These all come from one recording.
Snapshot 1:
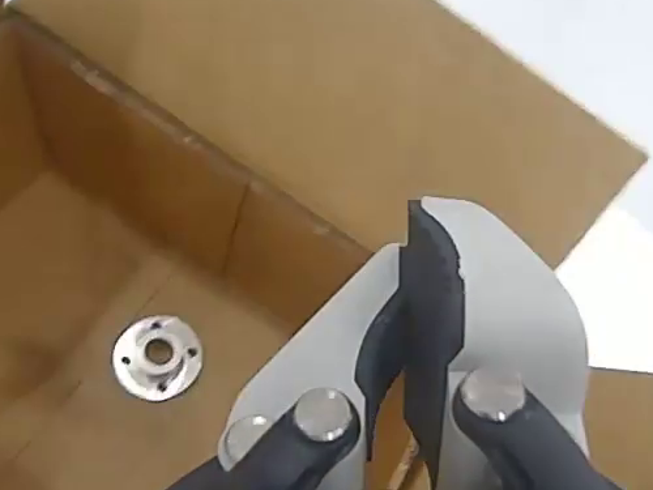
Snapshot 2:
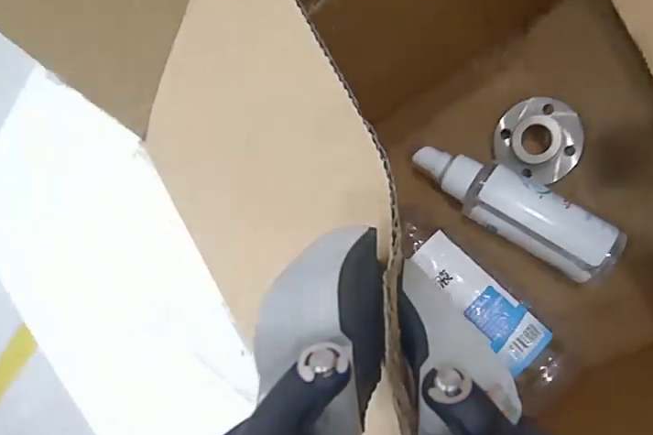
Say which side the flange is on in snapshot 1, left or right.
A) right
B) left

B

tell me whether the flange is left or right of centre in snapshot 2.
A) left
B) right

B

